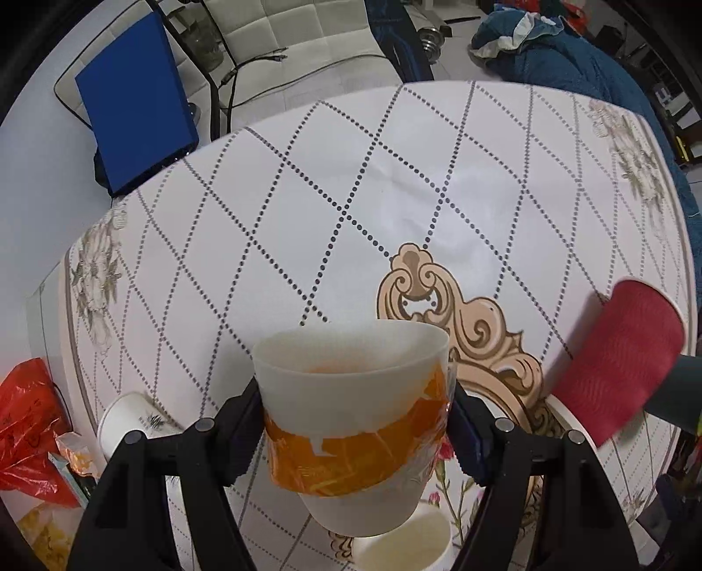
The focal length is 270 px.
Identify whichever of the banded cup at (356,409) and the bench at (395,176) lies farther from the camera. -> The bench.
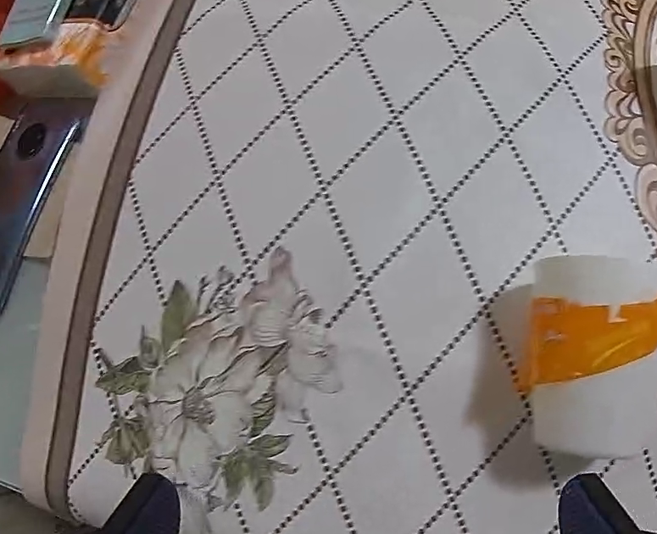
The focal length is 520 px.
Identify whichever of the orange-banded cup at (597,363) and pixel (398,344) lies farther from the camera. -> Pixel (398,344).
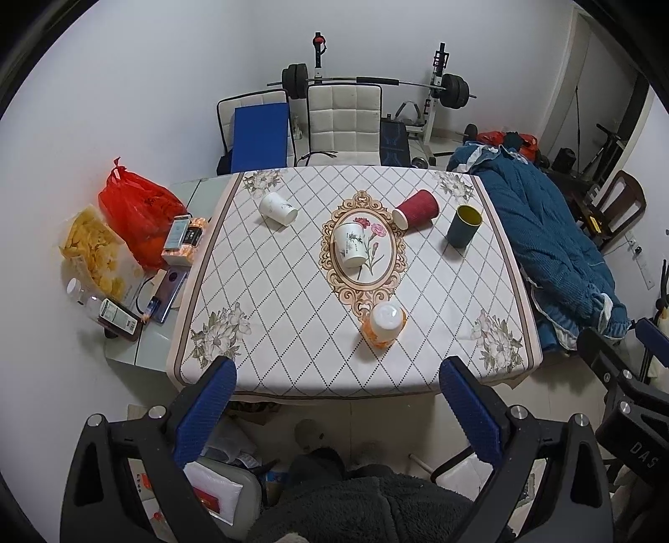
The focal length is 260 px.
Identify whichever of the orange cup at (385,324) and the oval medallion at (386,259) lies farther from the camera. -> The oval medallion.
